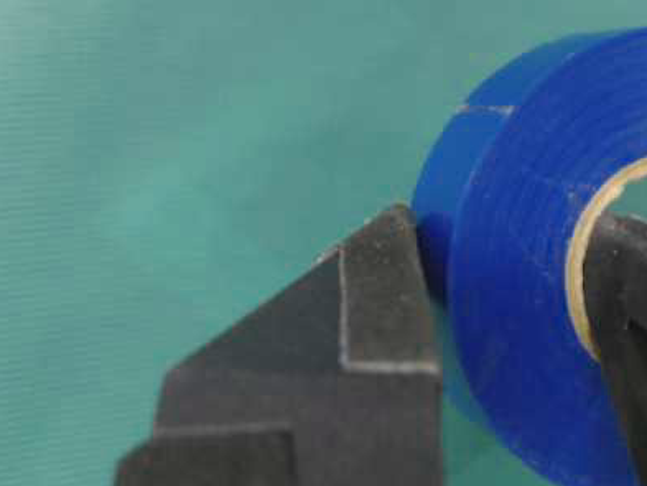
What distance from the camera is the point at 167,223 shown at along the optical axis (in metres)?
0.21

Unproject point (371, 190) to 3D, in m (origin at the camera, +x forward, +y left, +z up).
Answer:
(0.219, -0.010, 0.011)

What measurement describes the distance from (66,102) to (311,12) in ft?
0.17

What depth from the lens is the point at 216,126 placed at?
0.689ft

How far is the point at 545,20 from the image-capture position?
0.768 feet

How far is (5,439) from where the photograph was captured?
19.5 centimetres

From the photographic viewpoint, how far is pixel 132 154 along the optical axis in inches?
8.05

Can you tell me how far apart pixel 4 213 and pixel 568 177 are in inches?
4.07

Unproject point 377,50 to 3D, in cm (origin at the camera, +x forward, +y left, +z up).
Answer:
(22.2, -1.1, 4.0)

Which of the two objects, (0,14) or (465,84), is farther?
(465,84)

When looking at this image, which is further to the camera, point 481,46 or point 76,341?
point 481,46

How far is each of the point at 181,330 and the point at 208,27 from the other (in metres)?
0.06

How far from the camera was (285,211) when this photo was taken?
0.21 metres

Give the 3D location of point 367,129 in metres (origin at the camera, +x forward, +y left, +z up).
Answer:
(0.220, -0.009, 0.023)

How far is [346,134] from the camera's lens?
0.22 m

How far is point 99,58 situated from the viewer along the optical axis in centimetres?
20.3

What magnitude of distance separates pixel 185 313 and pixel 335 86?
0.182 feet

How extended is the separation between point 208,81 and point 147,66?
0.01 m

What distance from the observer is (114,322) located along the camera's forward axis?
0.20 meters
